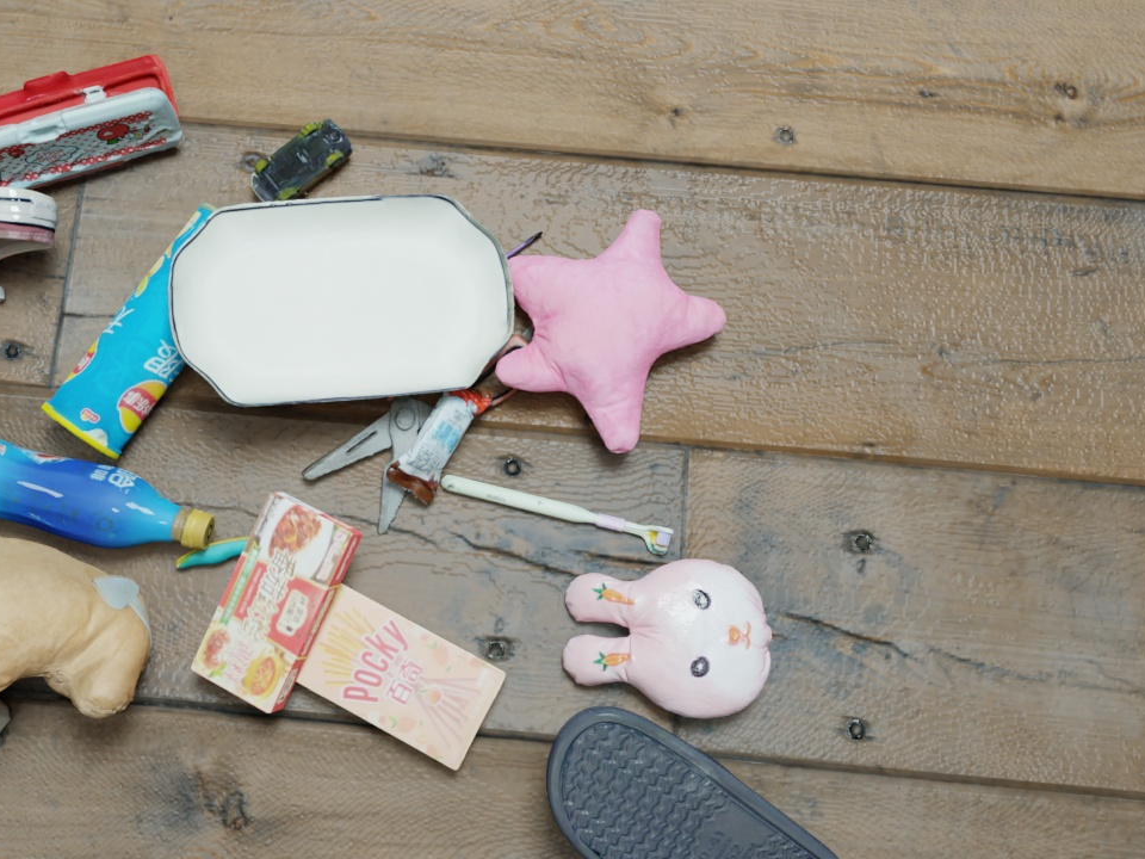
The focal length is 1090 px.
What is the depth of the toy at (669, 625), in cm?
85.0
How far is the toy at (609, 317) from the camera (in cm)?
88.5
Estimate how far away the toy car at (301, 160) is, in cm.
92.9
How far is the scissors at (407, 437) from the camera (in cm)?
89.6
